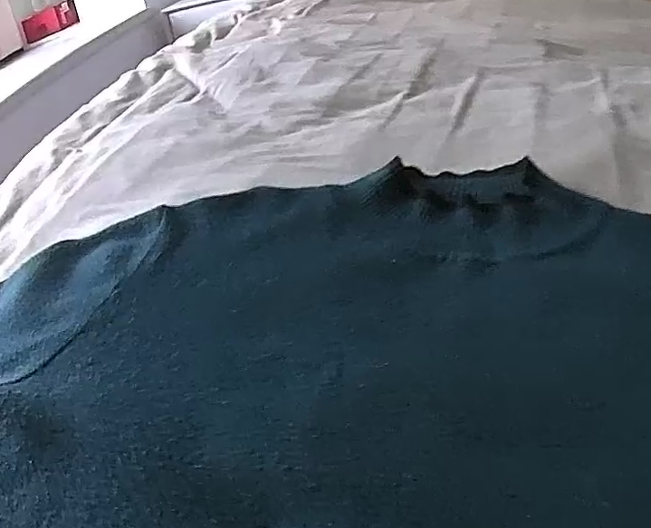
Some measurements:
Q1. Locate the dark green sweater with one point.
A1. (446, 429)

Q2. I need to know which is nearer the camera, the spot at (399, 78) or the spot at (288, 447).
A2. the spot at (288, 447)

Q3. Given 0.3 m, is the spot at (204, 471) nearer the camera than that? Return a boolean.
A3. true

